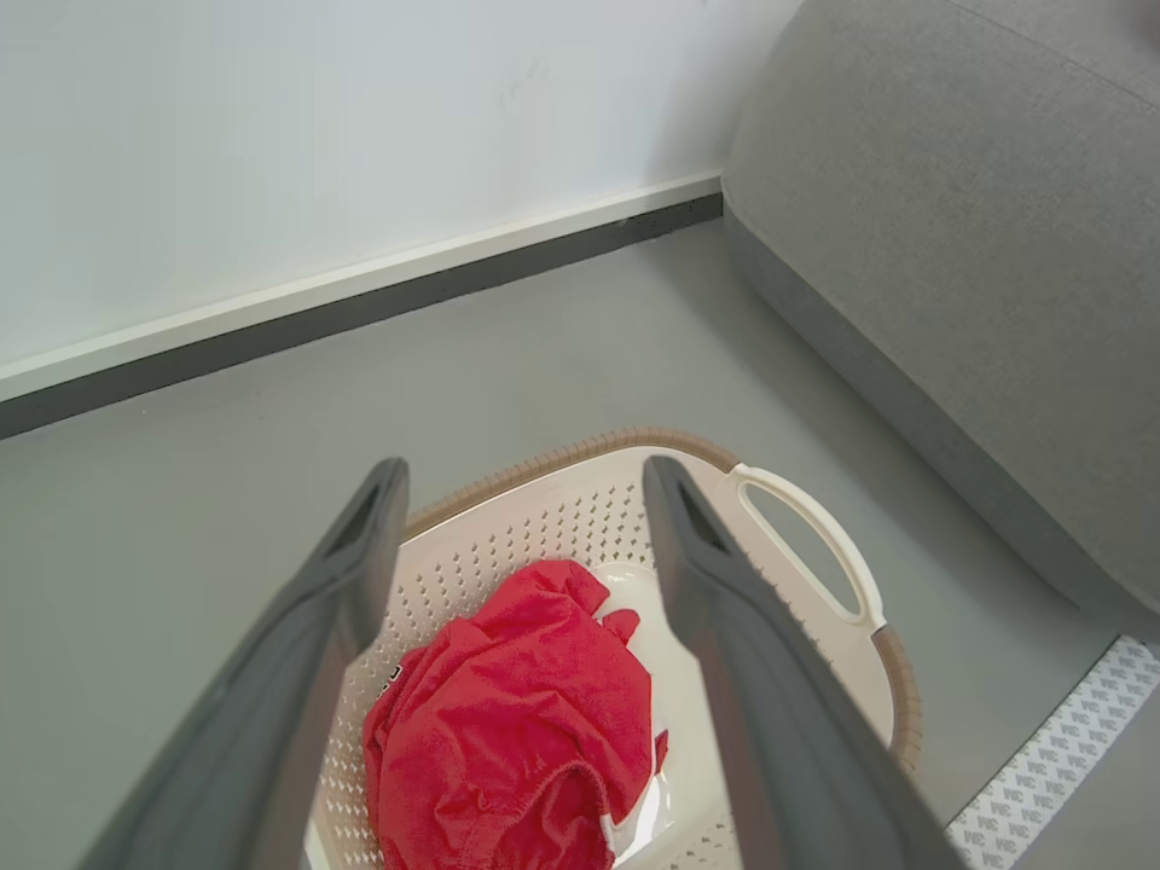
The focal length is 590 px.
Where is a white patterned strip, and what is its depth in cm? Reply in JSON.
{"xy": [1057, 755], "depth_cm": 39.9}
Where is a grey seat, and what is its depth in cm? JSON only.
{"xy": [1003, 253], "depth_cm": 36.9}
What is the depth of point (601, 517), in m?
0.401
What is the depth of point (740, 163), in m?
0.532
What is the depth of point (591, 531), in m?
0.406
